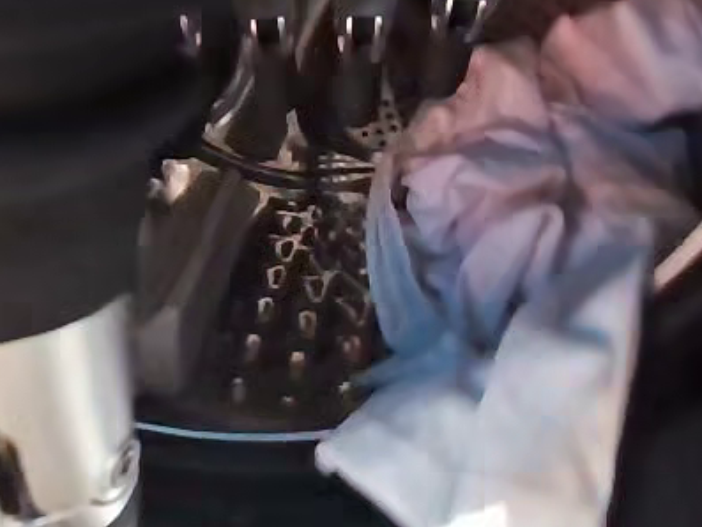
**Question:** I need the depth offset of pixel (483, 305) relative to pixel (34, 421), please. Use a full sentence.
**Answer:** Relative to pixel (34, 421), pixel (483, 305) is further back by 19.8 cm.

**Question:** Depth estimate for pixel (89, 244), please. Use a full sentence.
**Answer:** Relative to the camera, pixel (89, 244) sits at a depth of 6.0 cm.

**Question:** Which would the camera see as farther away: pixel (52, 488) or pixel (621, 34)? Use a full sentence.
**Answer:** Of pixel (52, 488) and pixel (621, 34), the more remote from the camera is pixel (621, 34).

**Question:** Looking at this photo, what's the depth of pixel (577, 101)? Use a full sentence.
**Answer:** Pixel (577, 101) appears at a camera distance of 29.8 cm.

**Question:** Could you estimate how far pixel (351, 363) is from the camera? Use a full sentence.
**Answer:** In this image, the depth of pixel (351, 363) is roughly 36.2 cm.

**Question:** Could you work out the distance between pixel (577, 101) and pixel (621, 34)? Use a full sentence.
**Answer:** The distance separating pixel (577, 101) and pixel (621, 34) is roughly 4.3 cm.

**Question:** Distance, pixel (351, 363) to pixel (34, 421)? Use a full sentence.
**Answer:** The straight-line distance between pixel (351, 363) and pixel (34, 421) is 30.0 cm.

